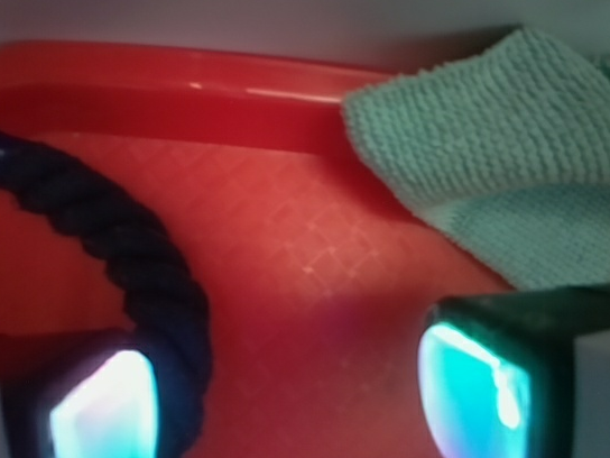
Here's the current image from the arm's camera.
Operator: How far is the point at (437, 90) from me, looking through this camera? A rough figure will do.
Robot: 8 cm
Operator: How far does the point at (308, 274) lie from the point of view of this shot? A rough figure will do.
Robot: 10 cm
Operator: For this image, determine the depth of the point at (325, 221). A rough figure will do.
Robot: 10 cm
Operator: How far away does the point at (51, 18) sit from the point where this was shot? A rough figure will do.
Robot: 8 cm
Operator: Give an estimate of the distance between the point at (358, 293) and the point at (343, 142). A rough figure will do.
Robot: 4 cm
